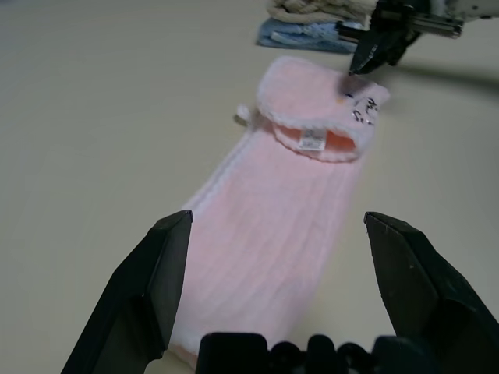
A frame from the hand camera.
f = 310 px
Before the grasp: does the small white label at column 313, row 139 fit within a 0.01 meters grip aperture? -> no
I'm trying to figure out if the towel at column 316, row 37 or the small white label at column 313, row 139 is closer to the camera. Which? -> the small white label
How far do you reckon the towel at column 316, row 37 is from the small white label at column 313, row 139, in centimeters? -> 28 centimeters
